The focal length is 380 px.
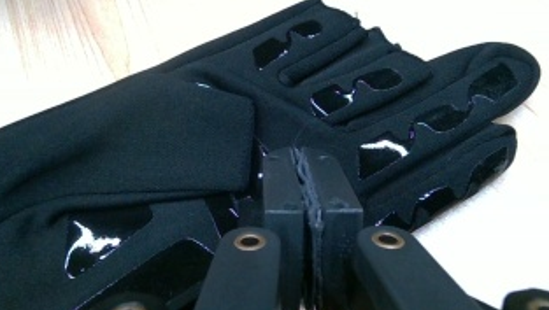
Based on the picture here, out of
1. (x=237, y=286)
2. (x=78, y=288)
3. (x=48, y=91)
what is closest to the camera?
(x=237, y=286)

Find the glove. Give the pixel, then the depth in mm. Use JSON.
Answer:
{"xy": [156, 144], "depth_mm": 107}

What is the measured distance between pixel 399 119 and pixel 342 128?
0.63 inches

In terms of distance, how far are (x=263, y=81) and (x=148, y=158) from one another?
44 mm

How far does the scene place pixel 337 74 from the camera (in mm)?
125

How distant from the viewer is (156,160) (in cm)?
10.3

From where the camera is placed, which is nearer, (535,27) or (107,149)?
(107,149)

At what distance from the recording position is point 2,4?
18.1 centimetres

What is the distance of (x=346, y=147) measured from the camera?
102mm

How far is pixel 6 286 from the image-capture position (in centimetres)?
8.9

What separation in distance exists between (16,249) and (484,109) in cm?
14.5

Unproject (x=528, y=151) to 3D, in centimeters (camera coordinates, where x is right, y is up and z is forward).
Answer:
(8.7, 0.1, 13.1)

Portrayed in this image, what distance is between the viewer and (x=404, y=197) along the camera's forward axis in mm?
97

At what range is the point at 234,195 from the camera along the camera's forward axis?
0.330ft

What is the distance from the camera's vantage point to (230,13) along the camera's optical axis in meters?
0.169

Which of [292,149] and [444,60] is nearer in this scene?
[292,149]

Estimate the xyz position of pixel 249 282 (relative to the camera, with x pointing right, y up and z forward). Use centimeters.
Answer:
(-0.4, -1.9, 5.6)

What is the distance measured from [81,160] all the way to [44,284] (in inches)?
1.31
